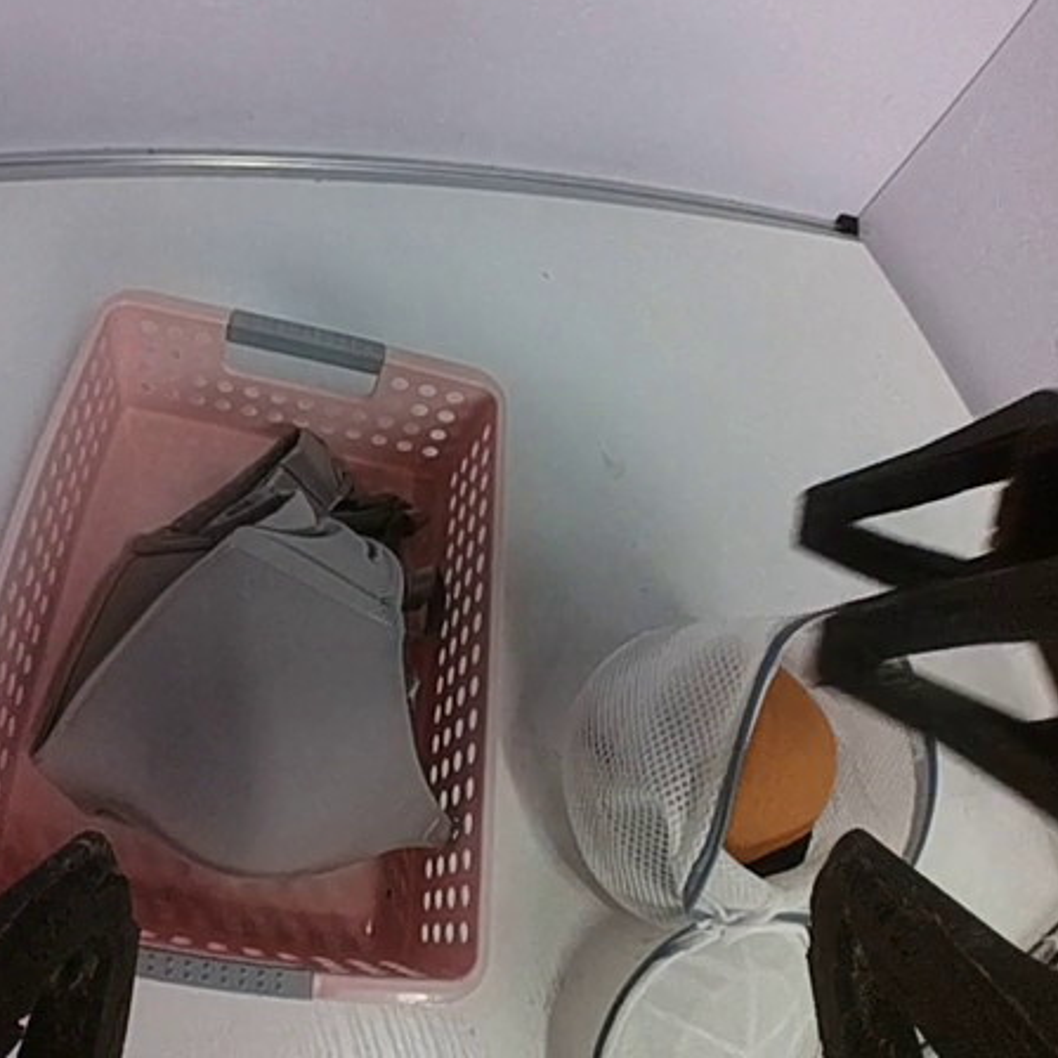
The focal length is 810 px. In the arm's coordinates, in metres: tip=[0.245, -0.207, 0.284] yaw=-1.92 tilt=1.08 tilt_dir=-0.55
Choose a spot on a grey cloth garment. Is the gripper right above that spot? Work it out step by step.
Grey cloth garment: pixel (242, 728)
Spot straight below the gripper: (256, 933)
Offset right in the image ~ -0.019 m
Offset up in the image ~ 0.075 m
Image right, in the arm's axes = (cos(yaw), sin(yaw)) = (cos(-1.92), sin(-1.92)) = (-0.342, -0.940)
Image up, in the arm's axes = (-sin(yaw), cos(yaw)) = (0.940, -0.342)
Move = offset right * image right + offset up * image up = -0.019 * (-0.342, -0.940) + 0.075 * (0.940, -0.342) = (0.077, -0.008) m
New position = tip + move = (0.245, -0.207) + (0.077, -0.008) = (0.322, -0.215) m
Distance to move = sqrt(0.077**2 + (-0.008)**2) = 0.077 m
Lined up (within 0.02 m)? 0.077 >= 0.02, so no
